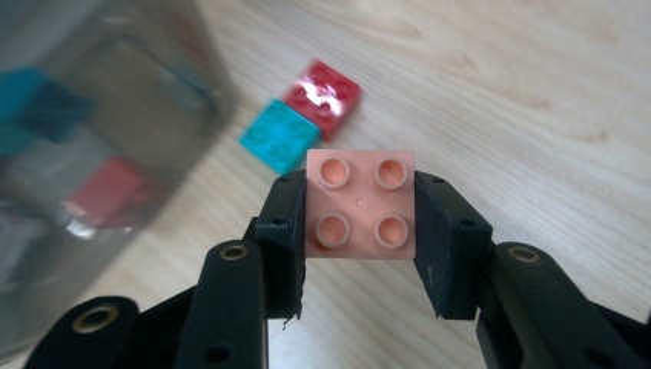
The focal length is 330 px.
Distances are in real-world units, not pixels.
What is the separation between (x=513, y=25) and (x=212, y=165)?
0.656 ft

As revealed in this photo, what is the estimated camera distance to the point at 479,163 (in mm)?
181

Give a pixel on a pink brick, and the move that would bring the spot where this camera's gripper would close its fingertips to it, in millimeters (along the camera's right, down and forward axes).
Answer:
[361,205], offset (3, 0, -6)

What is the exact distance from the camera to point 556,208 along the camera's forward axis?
17.1cm

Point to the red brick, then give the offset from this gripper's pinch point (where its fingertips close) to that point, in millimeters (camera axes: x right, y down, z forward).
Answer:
[323, 93], offset (-10, -55, 67)

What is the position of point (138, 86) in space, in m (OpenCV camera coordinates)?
(-0.119, -0.062, 0.212)

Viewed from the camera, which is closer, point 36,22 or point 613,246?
point 613,246

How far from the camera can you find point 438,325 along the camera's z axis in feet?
0.531

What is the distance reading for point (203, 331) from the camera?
0.168 ft

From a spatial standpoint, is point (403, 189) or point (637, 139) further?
point (637, 139)

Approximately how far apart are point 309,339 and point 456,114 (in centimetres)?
14.5

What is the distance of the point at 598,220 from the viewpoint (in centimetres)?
16.8

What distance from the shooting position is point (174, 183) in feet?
0.634

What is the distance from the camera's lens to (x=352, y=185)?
10.9 cm

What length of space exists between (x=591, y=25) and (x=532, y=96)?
61 millimetres

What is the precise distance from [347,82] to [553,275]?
0.456 feet

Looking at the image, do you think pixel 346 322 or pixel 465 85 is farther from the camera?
pixel 465 85

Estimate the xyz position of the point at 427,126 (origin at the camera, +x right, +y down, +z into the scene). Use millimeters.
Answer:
(58, -32, 189)

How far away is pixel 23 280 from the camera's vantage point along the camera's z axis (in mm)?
178
